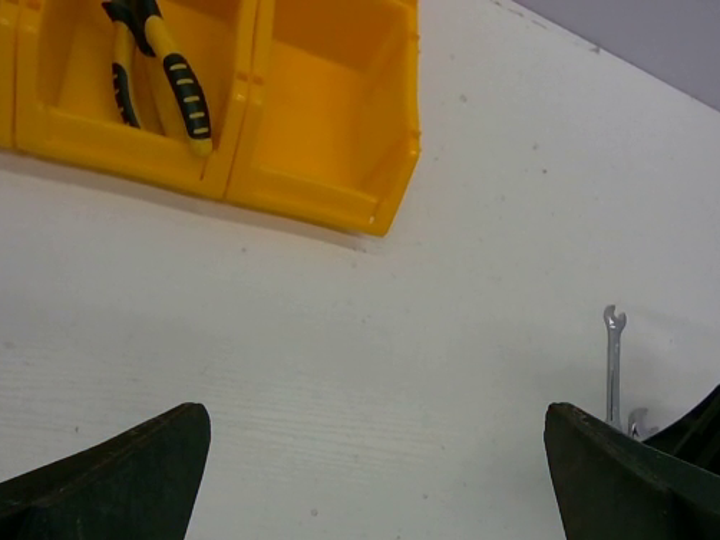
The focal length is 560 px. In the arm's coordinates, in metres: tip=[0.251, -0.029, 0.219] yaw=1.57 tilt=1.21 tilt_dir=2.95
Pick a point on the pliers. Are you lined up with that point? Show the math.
Pliers: pixel (139, 25)
Spot straight below the gripper: (220, 470)
Offset right in the picture ≈ -0.081 m
Offset up in the picture ≈ 0.263 m
Picture right, in the arm's axes = (cos(yaw), sin(yaw)) = (cos(1.57), sin(1.57)) = (0.001, 1.000)
Picture up, in the arm's axes = (-sin(yaw), cos(yaw)) = (-1.000, 0.001)
Move = offset right × picture right + offset up × picture up = -0.081 × (0.001, 1.000) + 0.263 × (-1.000, 0.001) = (-0.263, -0.081) m
Target = tip + move = (0.251, -0.029) + (-0.263, -0.081) = (-0.012, -0.110) m
Length of the move = √((-0.263)² + (-0.081)²) = 0.275 m
Lined up (within 0.02 m)? 0.275 ≥ 0.02, so no
